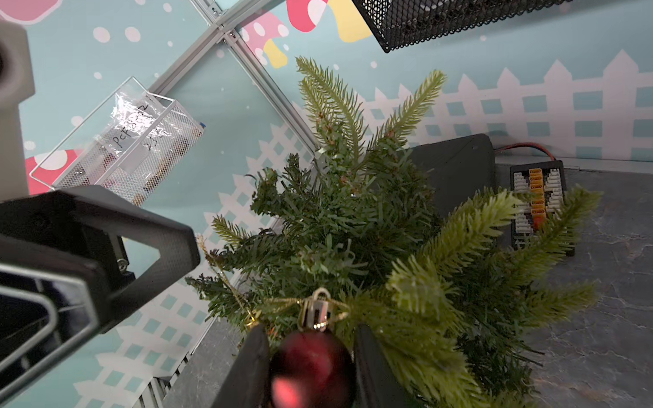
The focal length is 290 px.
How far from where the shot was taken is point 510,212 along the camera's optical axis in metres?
0.127

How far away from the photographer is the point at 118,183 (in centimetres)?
49.4

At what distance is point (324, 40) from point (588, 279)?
558mm

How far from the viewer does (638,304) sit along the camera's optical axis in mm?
348

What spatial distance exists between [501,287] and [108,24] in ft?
2.517

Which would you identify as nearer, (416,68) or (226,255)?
(226,255)

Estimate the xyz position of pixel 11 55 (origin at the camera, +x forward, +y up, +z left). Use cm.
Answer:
(10.4, 5.4, 12.4)

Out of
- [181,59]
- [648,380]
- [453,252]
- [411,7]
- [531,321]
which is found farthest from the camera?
[181,59]

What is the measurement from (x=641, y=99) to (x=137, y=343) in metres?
1.015

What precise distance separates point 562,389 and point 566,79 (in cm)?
36.8

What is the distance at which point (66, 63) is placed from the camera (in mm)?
515

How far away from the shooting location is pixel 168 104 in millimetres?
541

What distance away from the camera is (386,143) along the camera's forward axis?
18.6 cm

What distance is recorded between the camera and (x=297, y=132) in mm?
889

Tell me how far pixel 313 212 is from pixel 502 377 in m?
0.157

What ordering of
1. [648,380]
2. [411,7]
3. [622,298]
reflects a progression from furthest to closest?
[622,298], [648,380], [411,7]

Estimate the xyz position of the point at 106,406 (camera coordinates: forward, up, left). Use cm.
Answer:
(67.2, -43.2, 50.9)

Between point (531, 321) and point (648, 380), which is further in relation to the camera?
point (648, 380)

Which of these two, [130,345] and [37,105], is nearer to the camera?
[37,105]

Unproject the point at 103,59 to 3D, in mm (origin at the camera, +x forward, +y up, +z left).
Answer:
(552, 277, 457)

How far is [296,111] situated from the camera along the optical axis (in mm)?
847

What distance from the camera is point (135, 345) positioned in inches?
27.21

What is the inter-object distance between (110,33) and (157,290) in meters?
0.679
